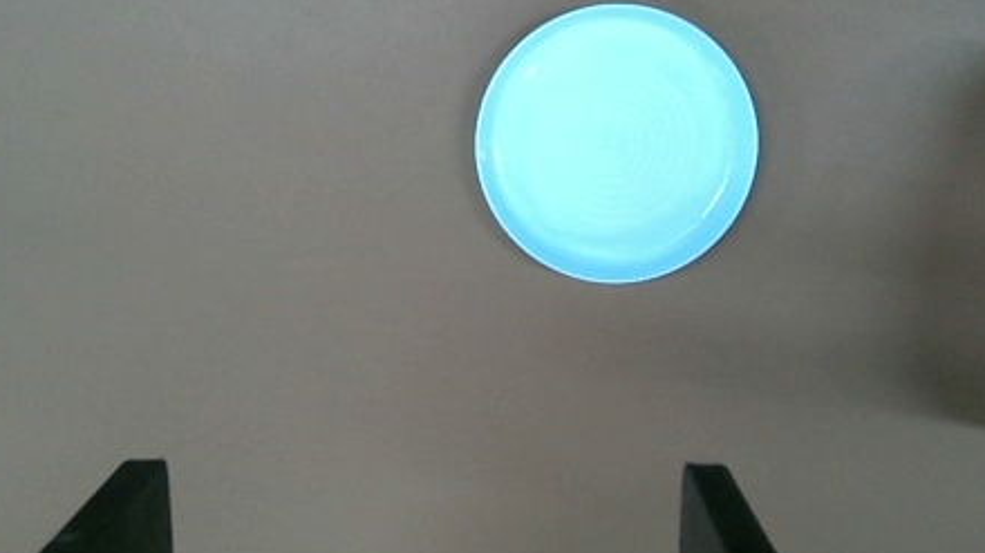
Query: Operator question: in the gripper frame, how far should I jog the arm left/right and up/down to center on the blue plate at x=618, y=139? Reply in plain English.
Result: Aligning the claw with the blue plate at x=618, y=139 in gripper coordinates takes 10 cm to the right and 5 cm up.
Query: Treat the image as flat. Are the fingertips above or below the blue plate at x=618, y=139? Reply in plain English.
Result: In the image, the fingertips are below the blue plate at x=618, y=139.
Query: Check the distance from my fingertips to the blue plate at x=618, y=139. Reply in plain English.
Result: Straight-line range from the fingertips to the blue plate at x=618, y=139: 45 cm.
